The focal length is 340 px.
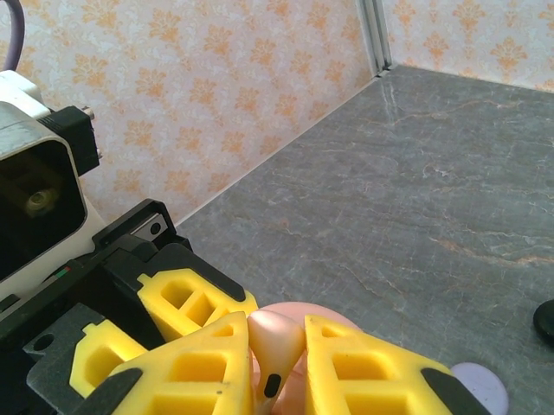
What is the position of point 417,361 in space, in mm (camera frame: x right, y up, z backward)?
(27, -31, -66)

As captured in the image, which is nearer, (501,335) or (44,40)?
(501,335)

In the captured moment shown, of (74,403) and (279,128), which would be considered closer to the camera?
(74,403)

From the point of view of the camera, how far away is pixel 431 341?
340 mm

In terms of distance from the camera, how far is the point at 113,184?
0.639m

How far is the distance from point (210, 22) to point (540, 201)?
57.2 cm

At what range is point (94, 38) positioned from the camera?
524mm

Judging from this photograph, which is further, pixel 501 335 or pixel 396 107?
pixel 396 107

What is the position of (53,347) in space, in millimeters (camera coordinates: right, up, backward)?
(-72, -45, -106)

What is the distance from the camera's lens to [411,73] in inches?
27.44

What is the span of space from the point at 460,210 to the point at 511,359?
0.185 metres

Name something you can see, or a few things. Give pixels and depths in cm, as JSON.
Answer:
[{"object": "lavender case", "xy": [480, 386], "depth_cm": 28.4}, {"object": "pink earbud", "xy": [279, 340], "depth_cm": 8.3}]

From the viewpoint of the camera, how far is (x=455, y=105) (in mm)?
575

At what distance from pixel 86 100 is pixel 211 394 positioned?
62.2 centimetres

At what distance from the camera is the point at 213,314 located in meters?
0.121

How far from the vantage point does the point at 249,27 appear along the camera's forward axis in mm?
633

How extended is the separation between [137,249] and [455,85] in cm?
65.4

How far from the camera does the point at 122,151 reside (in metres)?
0.620
